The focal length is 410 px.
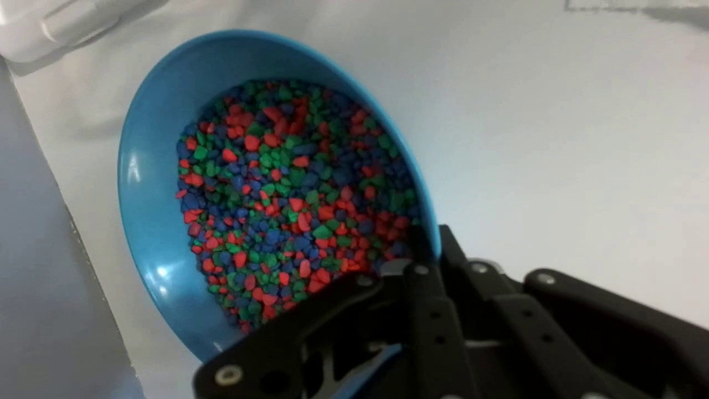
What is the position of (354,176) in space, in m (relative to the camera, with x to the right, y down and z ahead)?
(-0.001, -0.012, 0.196)

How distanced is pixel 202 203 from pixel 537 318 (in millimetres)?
191

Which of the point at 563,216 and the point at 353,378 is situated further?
the point at 563,216

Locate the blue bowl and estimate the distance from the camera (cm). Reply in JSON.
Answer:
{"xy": [150, 205], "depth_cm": 22.5}

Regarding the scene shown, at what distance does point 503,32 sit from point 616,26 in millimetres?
45

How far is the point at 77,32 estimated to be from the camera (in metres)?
0.278

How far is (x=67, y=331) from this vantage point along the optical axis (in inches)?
13.27

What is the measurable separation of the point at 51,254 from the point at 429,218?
13.24 inches

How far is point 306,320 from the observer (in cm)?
10.2

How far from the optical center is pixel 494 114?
0.657ft

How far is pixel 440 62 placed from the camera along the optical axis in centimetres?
20.3

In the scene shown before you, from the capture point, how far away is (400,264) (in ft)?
0.471

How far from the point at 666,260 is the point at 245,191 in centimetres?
20.7

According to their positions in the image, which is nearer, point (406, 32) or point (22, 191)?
point (406, 32)

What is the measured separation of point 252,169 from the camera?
0.213 m

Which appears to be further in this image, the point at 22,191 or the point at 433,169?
the point at 22,191

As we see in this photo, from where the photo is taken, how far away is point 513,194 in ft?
0.681

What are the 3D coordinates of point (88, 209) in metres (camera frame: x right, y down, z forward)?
(-0.225, 0.006, 0.341)
